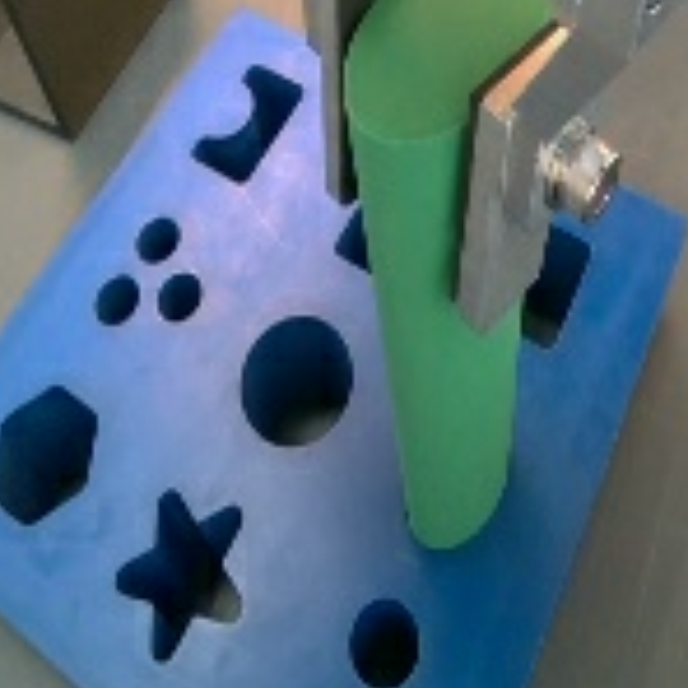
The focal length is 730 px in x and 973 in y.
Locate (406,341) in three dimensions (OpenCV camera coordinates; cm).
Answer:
(1.4, 0.0, 16.3)

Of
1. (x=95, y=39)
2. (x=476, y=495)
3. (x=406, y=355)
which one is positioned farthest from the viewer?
(x=95, y=39)

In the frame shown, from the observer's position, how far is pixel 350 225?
307 mm

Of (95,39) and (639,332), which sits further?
(95,39)

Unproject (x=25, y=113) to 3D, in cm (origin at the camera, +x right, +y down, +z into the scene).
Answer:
(-17.9, -9.7, 42.1)

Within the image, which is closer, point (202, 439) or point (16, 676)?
point (202, 439)

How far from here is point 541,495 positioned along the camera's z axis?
0.806 ft

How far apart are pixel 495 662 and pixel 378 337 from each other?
0.100 m

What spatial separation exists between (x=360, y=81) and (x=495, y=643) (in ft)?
0.502

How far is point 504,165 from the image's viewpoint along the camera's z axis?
0.114 metres

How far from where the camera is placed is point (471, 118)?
0.120 metres

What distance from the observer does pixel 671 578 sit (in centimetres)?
27.7

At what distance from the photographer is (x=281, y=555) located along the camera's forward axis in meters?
0.249

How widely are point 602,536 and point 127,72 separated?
324 mm

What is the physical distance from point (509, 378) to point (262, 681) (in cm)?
11.0

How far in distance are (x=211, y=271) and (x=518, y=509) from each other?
0.466 ft

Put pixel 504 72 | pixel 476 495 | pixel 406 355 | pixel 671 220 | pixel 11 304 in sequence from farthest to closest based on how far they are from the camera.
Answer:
1. pixel 11 304
2. pixel 671 220
3. pixel 476 495
4. pixel 406 355
5. pixel 504 72

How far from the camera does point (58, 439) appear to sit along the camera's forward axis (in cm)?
30.4

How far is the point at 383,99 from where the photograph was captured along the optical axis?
12.4 centimetres

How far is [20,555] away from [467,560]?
0.156 m

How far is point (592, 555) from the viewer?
11.20 inches

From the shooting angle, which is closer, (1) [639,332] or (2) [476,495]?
(2) [476,495]

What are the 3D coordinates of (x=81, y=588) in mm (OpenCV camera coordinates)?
(-90, 63, 253)
